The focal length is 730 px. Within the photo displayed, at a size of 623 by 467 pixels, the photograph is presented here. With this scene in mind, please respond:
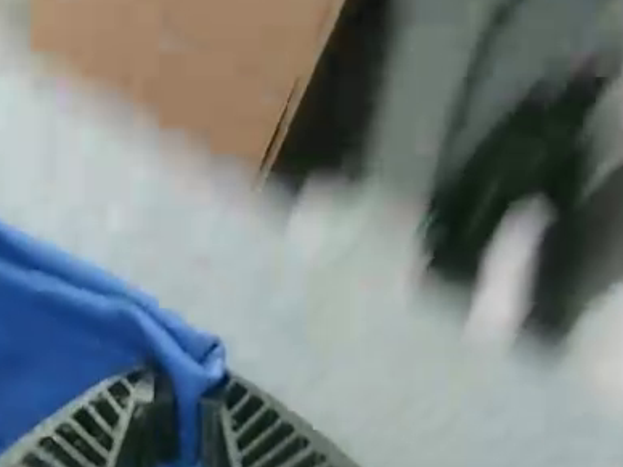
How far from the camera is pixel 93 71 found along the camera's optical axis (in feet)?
4.218

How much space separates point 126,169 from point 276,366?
0.544ft

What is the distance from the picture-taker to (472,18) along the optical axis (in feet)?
3.745

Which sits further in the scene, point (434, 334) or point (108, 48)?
point (108, 48)

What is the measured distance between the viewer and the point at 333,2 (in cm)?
108.8

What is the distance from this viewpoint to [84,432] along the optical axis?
10.3cm

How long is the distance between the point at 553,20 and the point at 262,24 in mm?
434

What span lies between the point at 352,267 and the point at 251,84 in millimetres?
800

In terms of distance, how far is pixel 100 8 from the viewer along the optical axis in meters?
1.189

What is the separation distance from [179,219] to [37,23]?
0.936 metres

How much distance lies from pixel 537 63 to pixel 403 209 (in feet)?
1.106

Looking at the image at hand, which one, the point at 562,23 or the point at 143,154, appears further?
the point at 562,23

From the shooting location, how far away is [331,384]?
431mm

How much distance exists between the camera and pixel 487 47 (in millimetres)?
1217

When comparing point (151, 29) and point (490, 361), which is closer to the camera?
point (490, 361)

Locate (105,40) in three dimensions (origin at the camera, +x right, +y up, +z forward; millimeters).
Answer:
(-350, 328, 1232)

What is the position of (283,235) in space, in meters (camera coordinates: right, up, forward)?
(-0.019, -0.001, 0.484)

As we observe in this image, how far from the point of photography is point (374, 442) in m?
0.418

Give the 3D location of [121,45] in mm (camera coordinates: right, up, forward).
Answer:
(-323, 319, 1233)

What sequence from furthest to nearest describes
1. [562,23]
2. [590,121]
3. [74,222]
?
[590,121] > [562,23] > [74,222]

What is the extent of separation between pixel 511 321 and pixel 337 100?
1.693 ft

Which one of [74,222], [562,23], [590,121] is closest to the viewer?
[74,222]

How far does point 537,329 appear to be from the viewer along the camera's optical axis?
1357 mm
